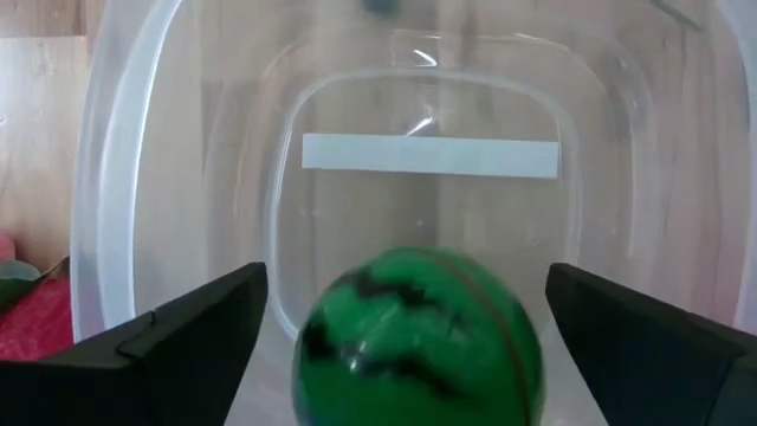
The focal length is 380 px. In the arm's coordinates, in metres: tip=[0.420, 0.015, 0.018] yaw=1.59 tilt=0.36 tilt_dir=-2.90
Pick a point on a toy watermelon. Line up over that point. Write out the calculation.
Toy watermelon: pixel (419, 353)
Going straight down, the gripper lands at: (417, 283)
Offset right in the picture ~ 0.001 m
Offset up in the picture ~ -0.013 m
Picture right, in the arm's axes = (cos(yaw), sin(yaw)) = (cos(1.59), sin(1.59)) = (-0.019, 1.000)
Picture up, in the arm's axes = (-sin(yaw), cos(yaw)) = (-1.000, -0.019)
Move = offset right * picture right + offset up * picture up = 0.001 * (-0.019, 1.000) + (-0.013) * (-1.000, -0.019) = (0.013, 0.001) m
Target = tip + move = (0.420, 0.015) + (0.013, 0.001) = (0.433, 0.016) m
Length of the move = sqrt(0.013**2 + 0.001**2) = 0.013 m
Lined up to begin with (within 0.02 m)? 0.013 < 0.02, so yes
